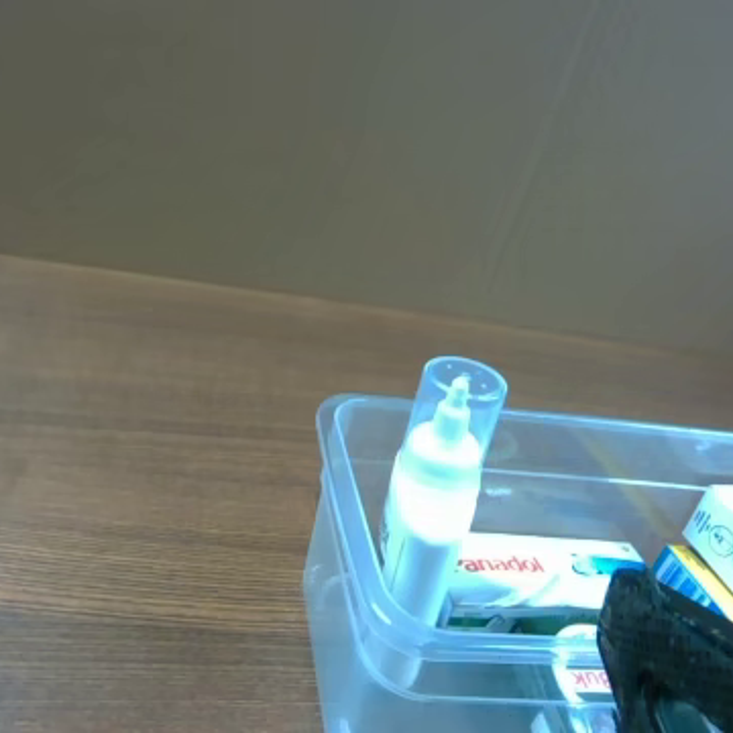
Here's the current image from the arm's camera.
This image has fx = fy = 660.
You're trying to reach the container @ x=589, y=477. Move left or right?
[A] left
[B] right
B
Find the distance between the container @ x=589, y=477 and the camera.
[A] 0.174 metres
[B] 0.339 metres
[C] 1.283 metres
[D] 0.660 metres
B
